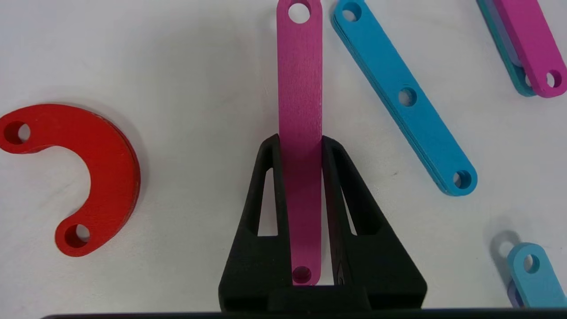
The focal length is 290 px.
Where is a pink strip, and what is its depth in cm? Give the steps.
Location: (299, 66)
Endpoints: (280, 142), (321, 142)
Apparent span = 321 - 280 = 41 px
Actual span: about 1.7 cm
Depth = focal length * actual span / apparent span = 290 * 1.7 / 41 = 12.0 cm
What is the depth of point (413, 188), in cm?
14.9
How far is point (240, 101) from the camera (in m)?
0.142
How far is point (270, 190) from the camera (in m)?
0.140
